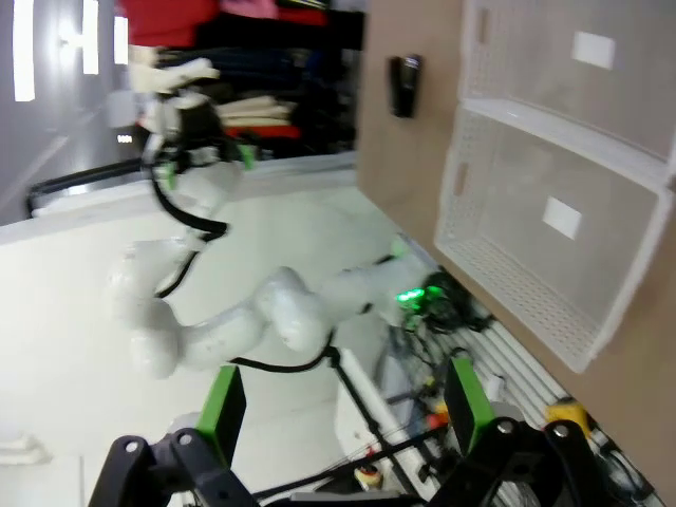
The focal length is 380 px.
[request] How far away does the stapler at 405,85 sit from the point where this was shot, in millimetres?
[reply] around 616 millimetres
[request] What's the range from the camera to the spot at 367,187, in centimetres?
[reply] around 87.6 centimetres
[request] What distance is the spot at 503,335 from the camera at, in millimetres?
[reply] around 723 millimetres
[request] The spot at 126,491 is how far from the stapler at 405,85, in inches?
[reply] around 26.6 inches
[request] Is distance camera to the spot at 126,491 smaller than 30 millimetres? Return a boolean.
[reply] false
